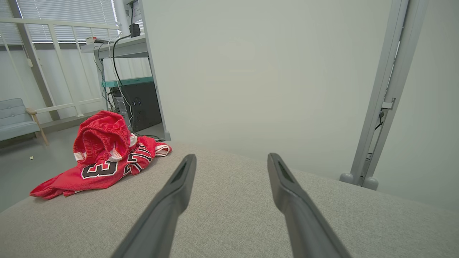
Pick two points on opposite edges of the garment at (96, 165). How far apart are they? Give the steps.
Actual span: about 13.2 cm
Endpoints: (77, 135), (110, 186)
Span in the image = sqrt((110 - 77)^2 + (186 - 135)^2) = 61 px
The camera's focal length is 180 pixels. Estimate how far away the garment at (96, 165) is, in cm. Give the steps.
Distance = focal length * actual span / span in the image = 180 * 13.2 / 61 = 39.0 cm
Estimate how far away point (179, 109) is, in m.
0.96
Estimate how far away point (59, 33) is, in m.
1.85
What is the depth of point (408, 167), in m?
0.51
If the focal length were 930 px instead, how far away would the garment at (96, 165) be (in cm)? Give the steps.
Distance = focal length * actual span / span in the image = 930 * 13.2 / 61 = 201.2 cm
